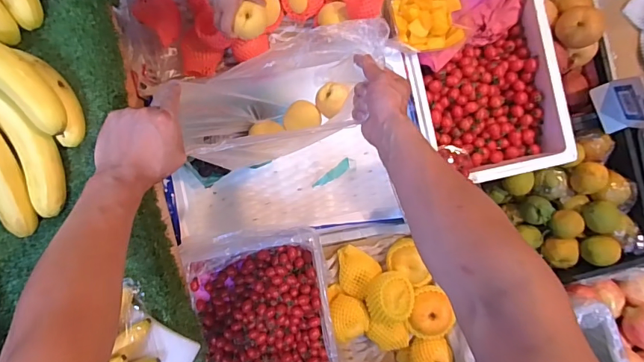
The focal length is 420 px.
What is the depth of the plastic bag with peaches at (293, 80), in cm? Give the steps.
Endpoints: (183, 139), (385, 53)
Real size ≈ 35.8 cm
Size in pixels = √((385 - 183)² + (139 - 53)²) = 220 px
Distance = focal length · real size / size in pixels = 420 · 35.8 / 220 = 68.3 cm
